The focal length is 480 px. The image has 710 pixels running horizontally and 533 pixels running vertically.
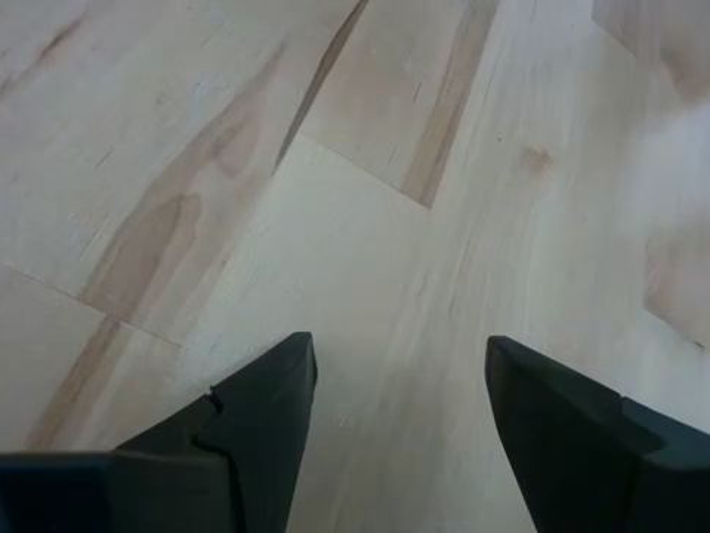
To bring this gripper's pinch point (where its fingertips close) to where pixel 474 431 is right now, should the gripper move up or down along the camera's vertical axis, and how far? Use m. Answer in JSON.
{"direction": "down", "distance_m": 0.023}

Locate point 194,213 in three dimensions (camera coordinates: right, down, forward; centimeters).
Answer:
(-3.7, -1.2, 11.1)

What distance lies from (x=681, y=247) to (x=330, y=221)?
0.509 feet

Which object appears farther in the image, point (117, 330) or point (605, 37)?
point (605, 37)

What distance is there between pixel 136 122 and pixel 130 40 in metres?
0.022

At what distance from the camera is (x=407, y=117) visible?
0.487 ft

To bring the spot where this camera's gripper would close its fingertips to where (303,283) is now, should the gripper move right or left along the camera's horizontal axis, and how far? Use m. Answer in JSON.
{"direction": "left", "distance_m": 0.023}

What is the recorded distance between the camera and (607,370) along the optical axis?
15.4 cm

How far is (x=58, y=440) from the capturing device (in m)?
0.087

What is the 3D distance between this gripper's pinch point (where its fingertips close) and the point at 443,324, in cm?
2.7

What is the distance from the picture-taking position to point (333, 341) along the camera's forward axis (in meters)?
0.116

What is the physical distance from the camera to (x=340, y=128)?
0.136 meters

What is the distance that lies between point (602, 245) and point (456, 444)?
9.7 centimetres

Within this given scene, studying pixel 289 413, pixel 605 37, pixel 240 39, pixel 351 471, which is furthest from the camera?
pixel 605 37

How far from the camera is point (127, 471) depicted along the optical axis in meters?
0.037

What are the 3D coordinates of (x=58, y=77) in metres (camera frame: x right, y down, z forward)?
(-0.066, -0.042, 0.106)

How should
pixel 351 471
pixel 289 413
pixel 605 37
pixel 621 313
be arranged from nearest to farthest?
pixel 289 413, pixel 351 471, pixel 621 313, pixel 605 37

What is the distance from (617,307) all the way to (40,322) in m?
0.169

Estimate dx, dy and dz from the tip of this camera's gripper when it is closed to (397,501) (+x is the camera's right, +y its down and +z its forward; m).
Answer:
(0.000, 0.035, 0.002)

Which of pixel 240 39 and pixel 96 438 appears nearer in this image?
pixel 96 438

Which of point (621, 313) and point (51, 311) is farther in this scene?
point (621, 313)

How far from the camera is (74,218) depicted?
9.9 cm

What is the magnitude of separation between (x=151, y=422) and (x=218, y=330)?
23 millimetres

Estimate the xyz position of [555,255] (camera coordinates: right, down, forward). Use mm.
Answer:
(67, -4, 160)

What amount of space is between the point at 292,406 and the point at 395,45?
0.401 ft

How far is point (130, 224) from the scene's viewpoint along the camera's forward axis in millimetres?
104

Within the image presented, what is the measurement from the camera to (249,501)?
0.212 feet
